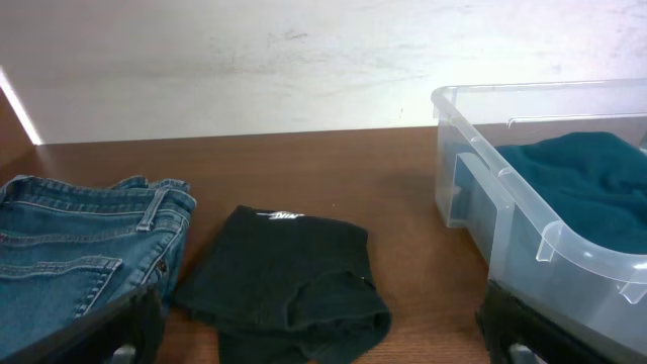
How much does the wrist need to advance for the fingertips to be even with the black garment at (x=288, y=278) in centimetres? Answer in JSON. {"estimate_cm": 14.4}
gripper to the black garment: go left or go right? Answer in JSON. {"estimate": "left"}
